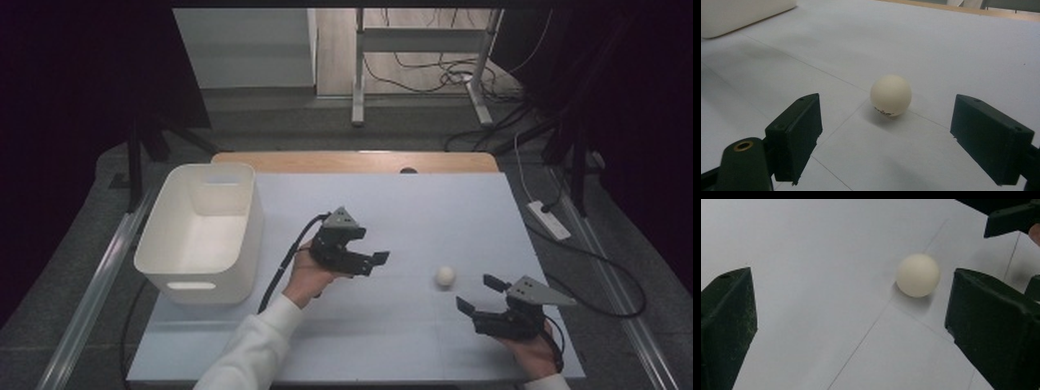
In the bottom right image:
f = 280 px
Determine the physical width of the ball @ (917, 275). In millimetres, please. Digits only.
38
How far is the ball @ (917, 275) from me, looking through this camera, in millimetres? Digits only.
244
